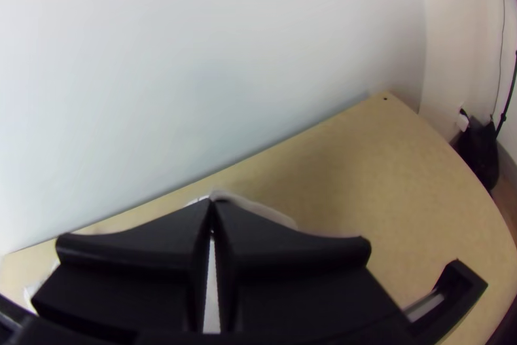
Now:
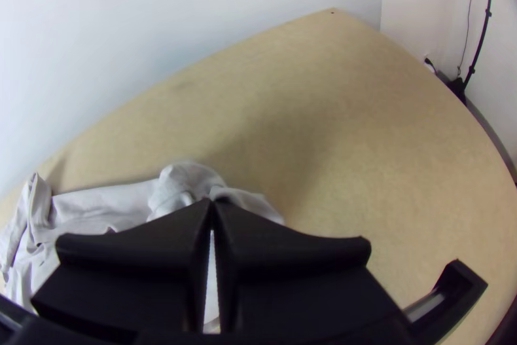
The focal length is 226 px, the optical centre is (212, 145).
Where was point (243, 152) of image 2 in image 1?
hidden
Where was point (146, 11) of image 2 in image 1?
[202, 99]
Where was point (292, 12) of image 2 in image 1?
[345, 94]
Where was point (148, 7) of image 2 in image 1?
[205, 95]
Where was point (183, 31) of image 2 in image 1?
[239, 120]
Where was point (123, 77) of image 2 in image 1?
[175, 161]
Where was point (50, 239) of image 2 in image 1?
hidden
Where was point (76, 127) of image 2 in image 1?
[123, 200]
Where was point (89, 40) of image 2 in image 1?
[142, 124]
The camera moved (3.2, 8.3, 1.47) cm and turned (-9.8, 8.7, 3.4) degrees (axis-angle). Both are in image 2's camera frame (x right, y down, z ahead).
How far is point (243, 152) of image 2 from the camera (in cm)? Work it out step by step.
Same point in image 1: hidden, so can't triangulate
Depth ≈ 22.2 cm
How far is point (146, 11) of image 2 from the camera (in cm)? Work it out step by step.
Same point in image 1: (202, 99)
Lens distortion: too large to triangulate
Depth ≈ 28.1 cm
